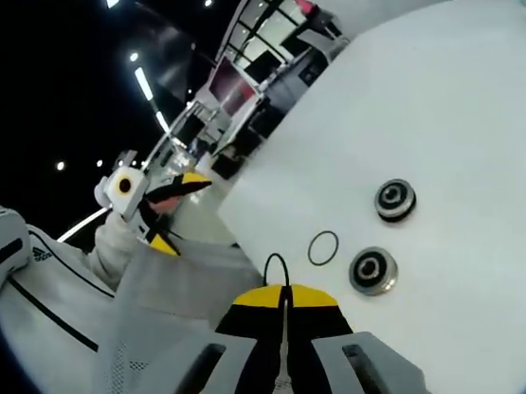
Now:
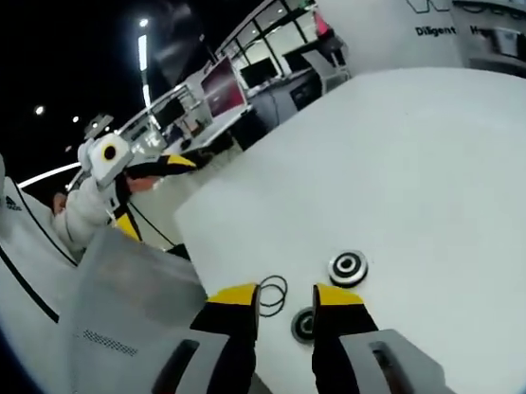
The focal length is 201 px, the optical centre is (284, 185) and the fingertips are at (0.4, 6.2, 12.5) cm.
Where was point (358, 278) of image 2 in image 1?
[407, 206]
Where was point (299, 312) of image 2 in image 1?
[355, 256]
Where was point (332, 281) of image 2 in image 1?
[381, 217]
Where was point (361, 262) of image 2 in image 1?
[407, 190]
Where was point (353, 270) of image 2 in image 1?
[399, 199]
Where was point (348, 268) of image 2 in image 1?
[394, 198]
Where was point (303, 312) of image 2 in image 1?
[361, 255]
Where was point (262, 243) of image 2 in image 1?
[305, 207]
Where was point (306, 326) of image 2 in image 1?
[365, 270]
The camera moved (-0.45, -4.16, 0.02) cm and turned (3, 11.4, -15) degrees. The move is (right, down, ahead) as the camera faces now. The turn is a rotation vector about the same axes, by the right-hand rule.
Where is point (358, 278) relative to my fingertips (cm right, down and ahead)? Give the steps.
Match in image 1: (407, 206)
Lens distortion: too large to triangulate
Depth ≈ 17.6 cm
Right of the camera ≈ 7.4 cm
Down from the camera ≈ 9.3 cm
From the fingertips = (right, down, depth) − fingertips = (7.4, 9.3, 17.6) − (0.4, 6.2, 12.5) = (7.0, 3.1, 5.1) cm
Between the fingers? no
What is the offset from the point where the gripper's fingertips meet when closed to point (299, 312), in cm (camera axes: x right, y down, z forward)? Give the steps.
Match in image 1: (355, 256)
Lens distortion: too large to triangulate
Depth ≈ 17.2 cm
Right of the camera ≈ 1.5 cm
Down from the camera ≈ 12.6 cm
From the fingertips = (right, down, depth) − fingertips = (1.5, 12.6, 17.2) − (0.4, 6.2, 12.5) = (1.1, 6.4, 4.7) cm
Between the fingers? no
